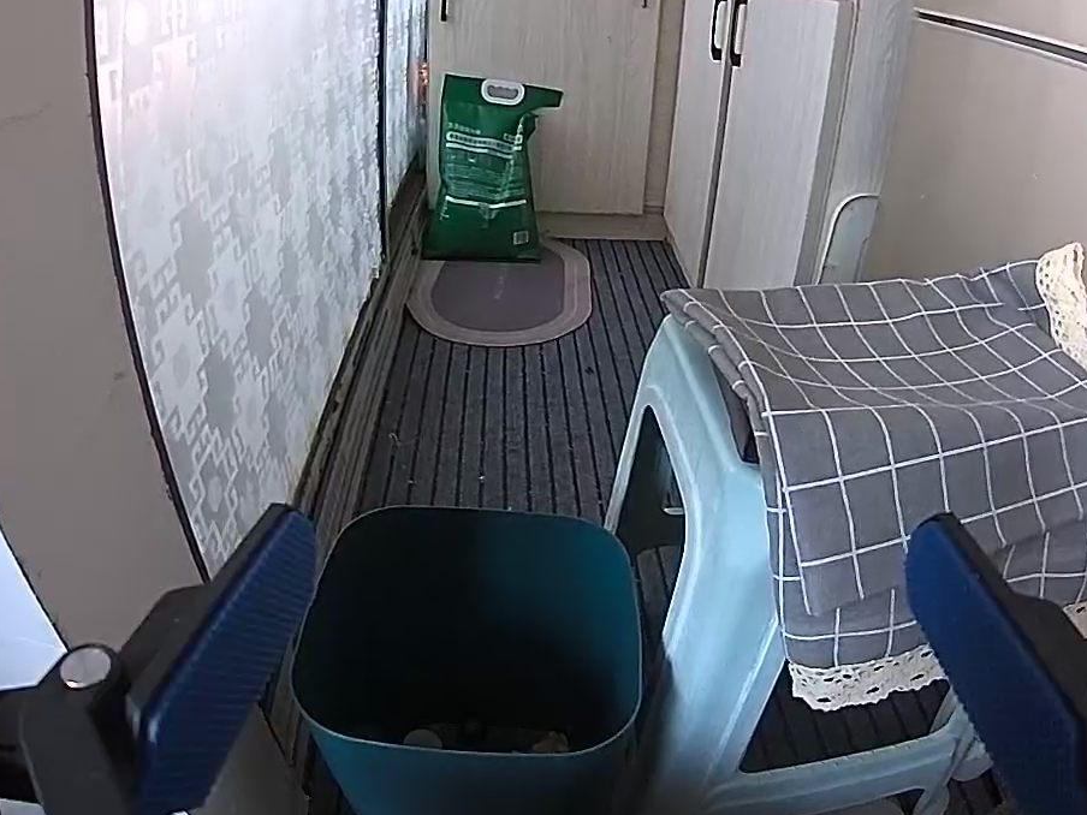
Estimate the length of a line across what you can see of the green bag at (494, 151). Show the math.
Physical size ~ 41.5 cm
Edges: (482, 258), (503, 81)
Size in the image = sqrt((503 - 482)**2 + (258 - 81)**2) = 178 px
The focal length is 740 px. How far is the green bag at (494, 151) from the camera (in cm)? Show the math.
Distance from the camera = focal length * physical size / size in the image = 740 * 41.5 / 178 = 172.5 cm
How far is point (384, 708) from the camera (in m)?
0.59
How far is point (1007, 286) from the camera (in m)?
0.56
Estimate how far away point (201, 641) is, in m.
0.07
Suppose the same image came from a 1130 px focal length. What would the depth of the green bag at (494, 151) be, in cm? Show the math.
Distance from the camera = focal length * physical size / size in the image = 1130 * 41.5 / 178 = 263.5 cm
